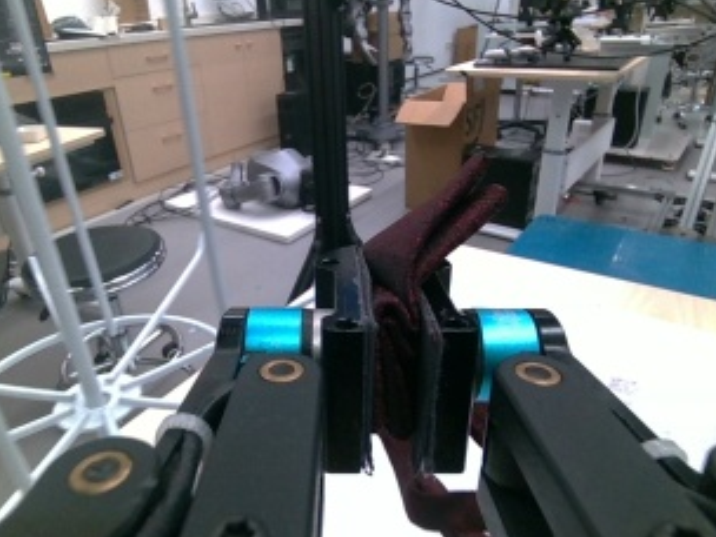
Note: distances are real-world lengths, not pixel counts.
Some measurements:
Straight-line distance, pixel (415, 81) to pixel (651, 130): 1.81 m.
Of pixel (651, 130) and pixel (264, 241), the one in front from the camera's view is pixel (264, 241).
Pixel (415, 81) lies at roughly 4.27 m from the camera.
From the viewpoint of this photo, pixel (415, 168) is 2.41 m away.
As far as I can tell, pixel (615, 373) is 0.49 m from the camera.
